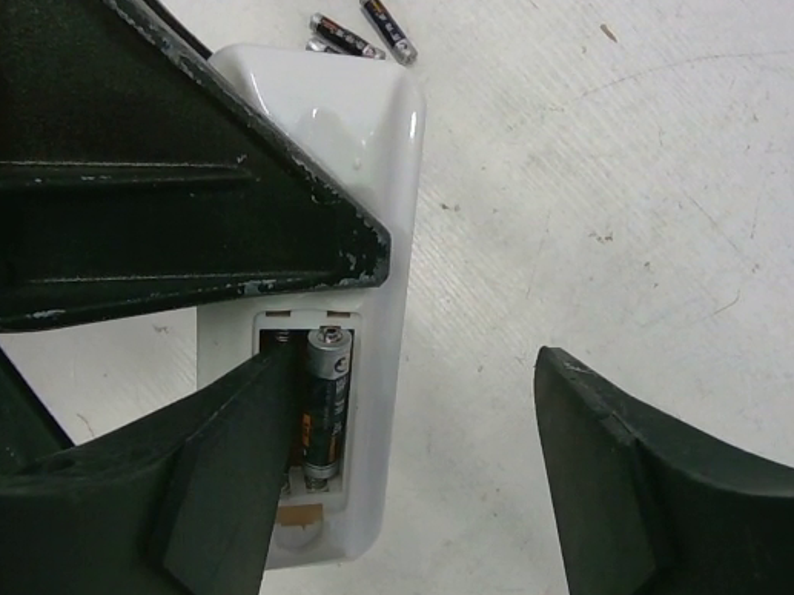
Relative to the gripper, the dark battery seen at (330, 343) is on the left.
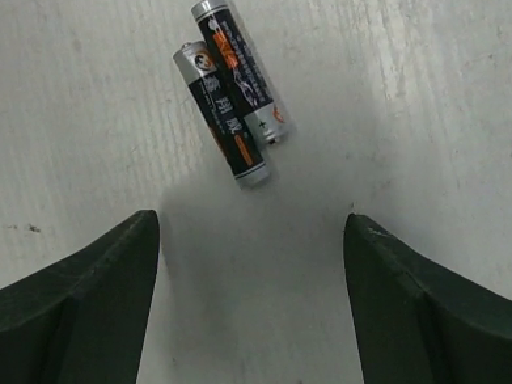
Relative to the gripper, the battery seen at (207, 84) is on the left.
